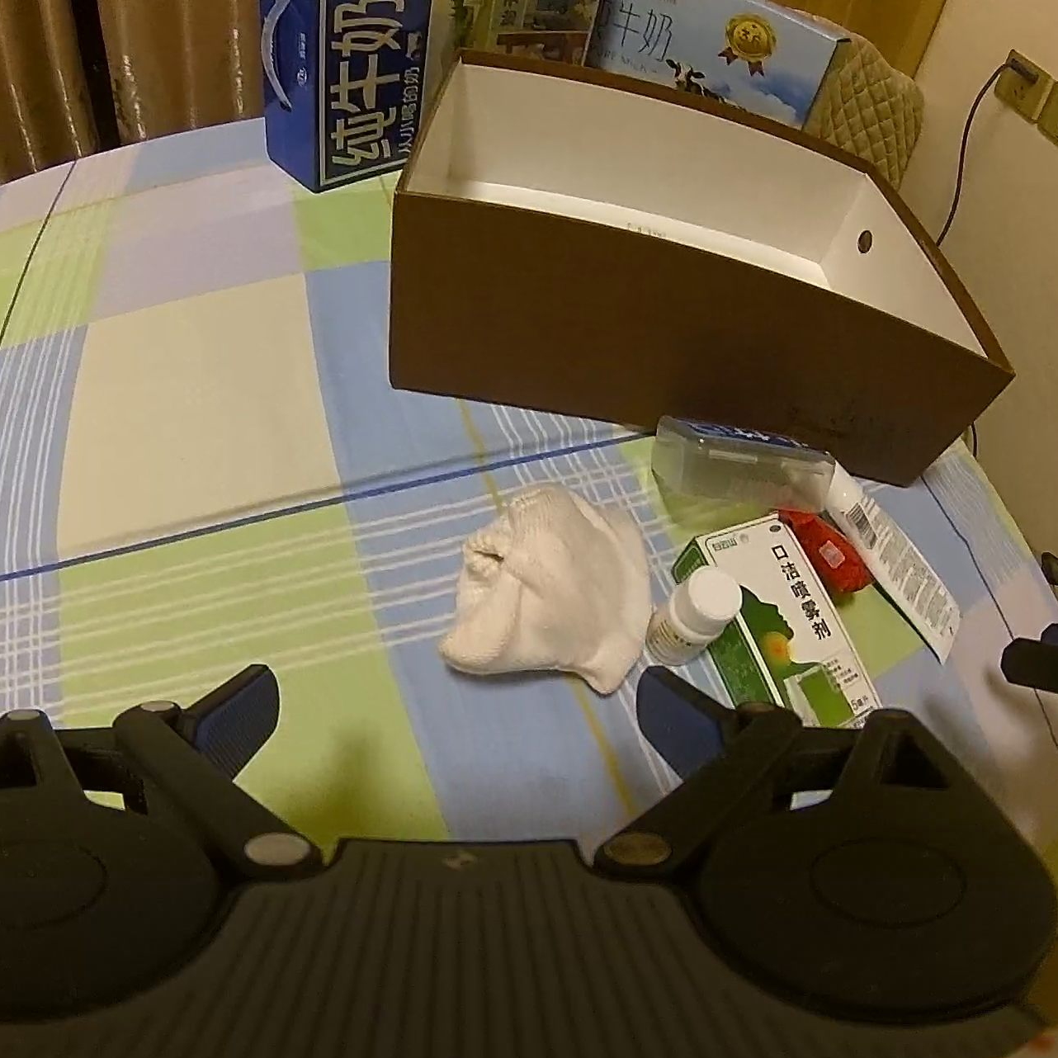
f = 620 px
Input: how wide would u say the crumpled white sock is
(1) 8.2cm
(2) 4.3cm
Output: (1) 8.2cm
Input: I need to know which of the green medicine box and the bench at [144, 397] is farther from the camera.
(1) the bench
(2) the green medicine box
Output: (1) the bench
Input: Please compute the straight-line distance between the bench and the small white bottle at [693, 616].
(1) 16.0cm
(2) 29.4cm
Output: (2) 29.4cm
Input: What is the Euclidean distance between the green medicine box at [780, 620] and the crumpled white sock at [549, 599]?
(1) 17.3cm
(2) 11.0cm
Output: (2) 11.0cm
